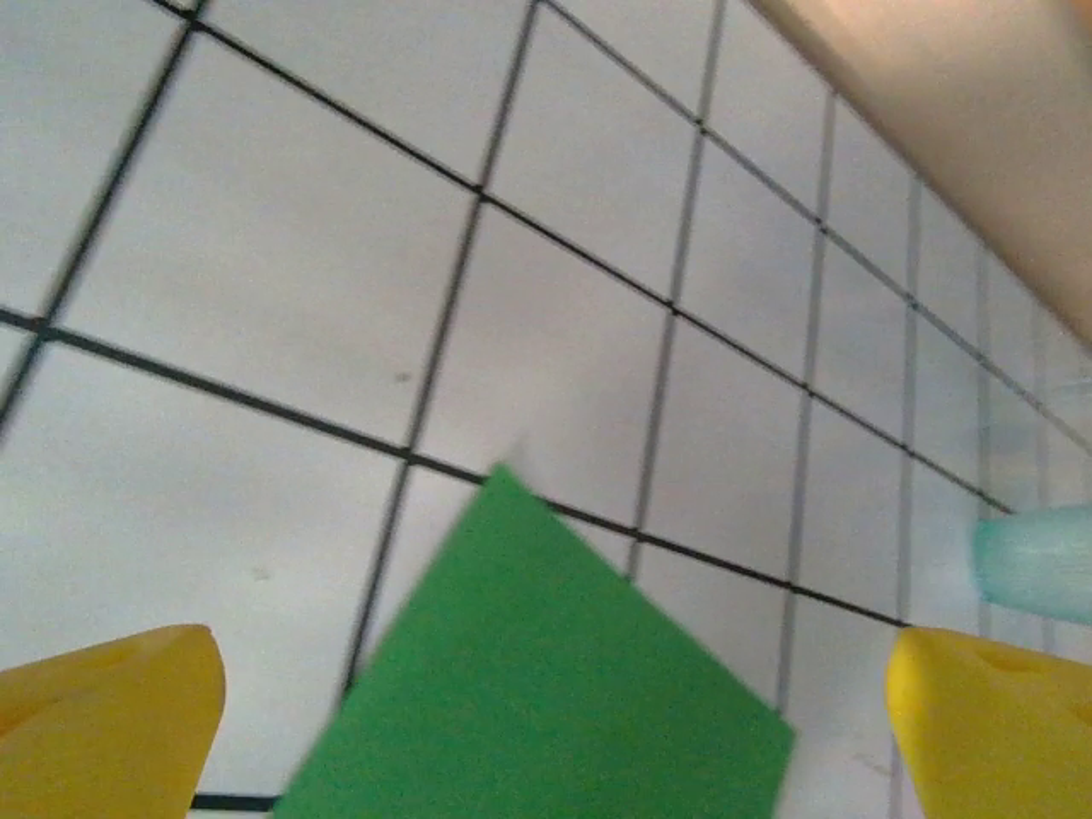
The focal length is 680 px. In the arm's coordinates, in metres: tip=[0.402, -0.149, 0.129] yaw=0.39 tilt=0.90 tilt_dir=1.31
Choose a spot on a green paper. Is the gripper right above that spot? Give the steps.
Green paper: pixel (529, 690)
Going straight down, the gripper lands at: (290, 610)
Offset right in the image ~ 0.081 m
Offset up in the image ~ -0.029 m
Image right, in the arm's axes = (cos(yaw), sin(yaw)) = (cos(0.39), sin(0.39)) = (0.925, 0.380)
Image up, in the arm's axes = (-sin(yaw), cos(yaw)) = (-0.380, 0.925)
Move = offset right * image right + offset up * image up = 0.081 * (0.925, 0.380) + (-0.029) * (-0.380, 0.925) = (0.086, 0.004) m
Target = tip + move = (0.402, -0.149) + (0.086, 0.004) = (0.488, -0.145) m
Distance to move = sqrt(0.086**2 + 0.004**2) = 0.086 m
Lined up (within 0.02 m)? 0.086 >= 0.02, so no
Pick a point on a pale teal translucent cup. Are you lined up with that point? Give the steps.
Pale teal translucent cup: pixel (1033, 555)
Going straight down, the gripper lands at: (290, 610)
Offset right in the image ~ 0.408 m
Offset up in the image ~ 0.015 m
Image right, in the arm's axes = (cos(yaw), sin(yaw)) = (cos(0.39), sin(0.39)) = (0.925, 0.380)
Image up, in the arm's axes = (-sin(yaw), cos(yaw)) = (-0.380, 0.925)
Move = offset right * image right + offset up * image up = 0.408 * (0.925, 0.380) + 0.015 * (-0.380, 0.925) = (0.372, 0.169) m
Target = tip + move = (0.402, -0.149) + (0.372, 0.169) = (0.774, 0.020) m
Distance to move = sqrt(0.372**2 + 0.169**2) = 0.409 m
Lined up (within 0.02 m)? 0.409 >= 0.02, so no
